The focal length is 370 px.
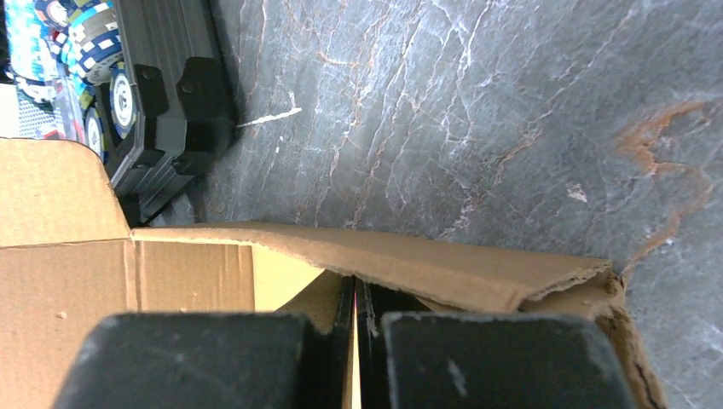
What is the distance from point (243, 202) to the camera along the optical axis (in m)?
0.221

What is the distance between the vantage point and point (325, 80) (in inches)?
6.31

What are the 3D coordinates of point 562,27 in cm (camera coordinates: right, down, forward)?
(5.3, -4.7, 9.6)

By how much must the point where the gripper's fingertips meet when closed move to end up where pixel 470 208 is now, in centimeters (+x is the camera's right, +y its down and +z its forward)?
(3.8, -1.6, -2.9)

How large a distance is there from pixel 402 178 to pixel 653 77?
0.077 m

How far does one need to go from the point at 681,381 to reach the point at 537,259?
4.3 centimetres

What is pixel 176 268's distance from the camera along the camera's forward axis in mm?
181

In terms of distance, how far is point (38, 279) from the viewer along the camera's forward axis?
148mm

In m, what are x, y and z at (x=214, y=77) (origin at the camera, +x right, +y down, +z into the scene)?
(-0.077, -0.068, 0.194)

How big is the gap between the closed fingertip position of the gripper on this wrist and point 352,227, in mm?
12

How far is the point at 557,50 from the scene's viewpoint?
98mm

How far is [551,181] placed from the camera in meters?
0.103

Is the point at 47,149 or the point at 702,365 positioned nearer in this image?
the point at 702,365

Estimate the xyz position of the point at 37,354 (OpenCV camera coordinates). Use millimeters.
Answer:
(-131, 61, 149)

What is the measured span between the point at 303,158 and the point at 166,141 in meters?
0.065

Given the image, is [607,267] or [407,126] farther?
[407,126]

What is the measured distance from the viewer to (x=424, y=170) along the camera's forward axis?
0.131 m

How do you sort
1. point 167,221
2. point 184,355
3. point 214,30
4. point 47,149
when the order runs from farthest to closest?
point 167,221
point 214,30
point 47,149
point 184,355

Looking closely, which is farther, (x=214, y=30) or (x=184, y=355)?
(x=214, y=30)

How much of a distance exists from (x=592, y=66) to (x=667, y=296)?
5.9 cm

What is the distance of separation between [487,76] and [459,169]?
0.030m

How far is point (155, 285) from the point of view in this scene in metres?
0.175

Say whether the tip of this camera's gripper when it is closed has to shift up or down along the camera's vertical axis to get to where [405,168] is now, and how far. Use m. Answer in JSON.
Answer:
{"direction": "up", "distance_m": 0.031}

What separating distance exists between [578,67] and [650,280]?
0.185 feet

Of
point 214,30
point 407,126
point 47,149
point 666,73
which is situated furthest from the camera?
point 214,30

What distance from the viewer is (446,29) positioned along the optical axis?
119 millimetres

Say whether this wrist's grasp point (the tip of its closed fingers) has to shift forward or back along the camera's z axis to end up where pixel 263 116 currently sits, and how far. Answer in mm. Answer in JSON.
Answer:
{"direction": "forward", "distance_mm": 46}
